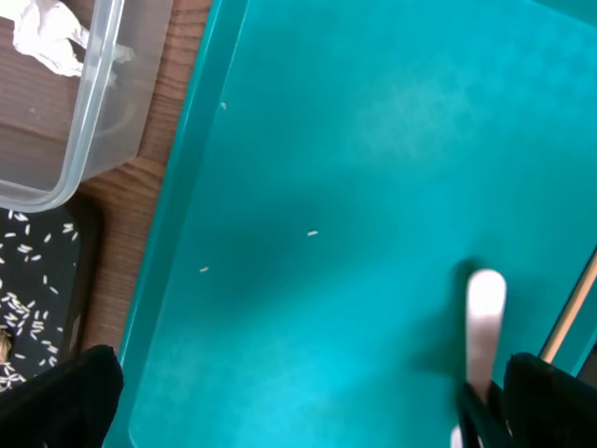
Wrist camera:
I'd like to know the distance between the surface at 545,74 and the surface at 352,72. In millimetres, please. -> 118
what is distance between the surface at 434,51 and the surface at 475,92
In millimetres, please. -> 36
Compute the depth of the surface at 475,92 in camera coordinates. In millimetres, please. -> 242
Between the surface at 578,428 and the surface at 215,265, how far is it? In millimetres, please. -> 224
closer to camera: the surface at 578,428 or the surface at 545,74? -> surface at 578,428
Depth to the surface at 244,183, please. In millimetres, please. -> 255
